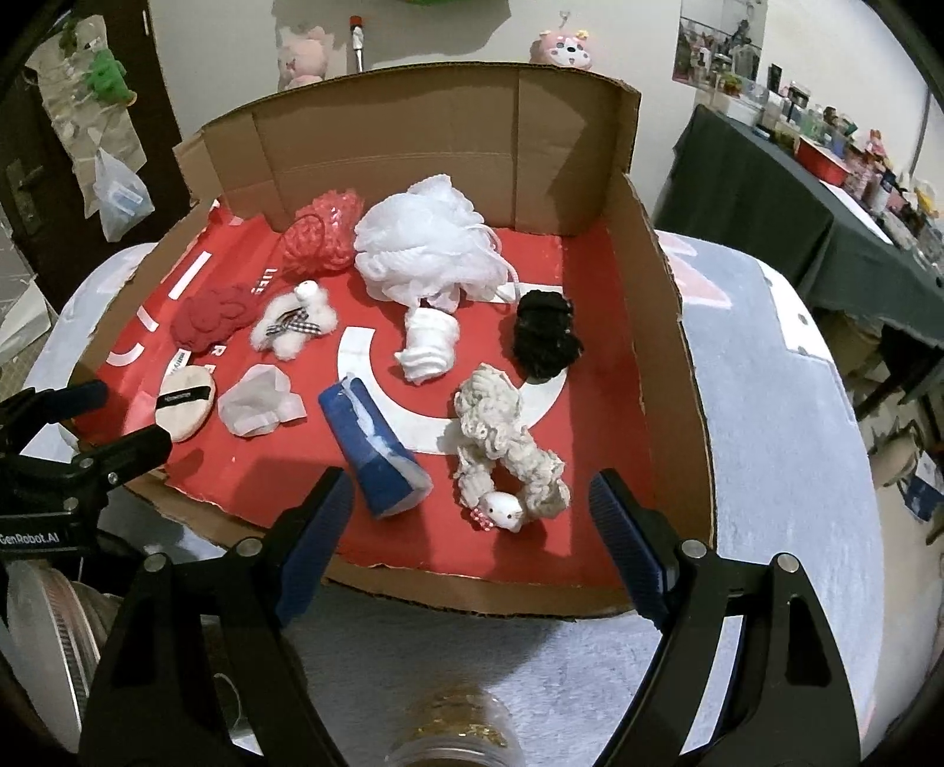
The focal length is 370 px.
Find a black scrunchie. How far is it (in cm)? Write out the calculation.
Pixel: (546, 343)
Edges: (531, 290), (553, 377)
Size in pixels = √((553 - 531)² + (377 - 290)²) = 90 px
Actual size ≈ 4.8 cm
Depth = focal length × actual size / size in pixels = 370 × 4.8 / 90 = 19.7 cm
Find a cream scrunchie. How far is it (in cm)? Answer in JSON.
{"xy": [508, 455], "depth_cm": 13.8}
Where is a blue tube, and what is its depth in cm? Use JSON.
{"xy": [378, 455], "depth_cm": 15.7}
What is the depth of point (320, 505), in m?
0.087
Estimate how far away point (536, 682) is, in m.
0.113
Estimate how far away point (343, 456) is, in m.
0.174
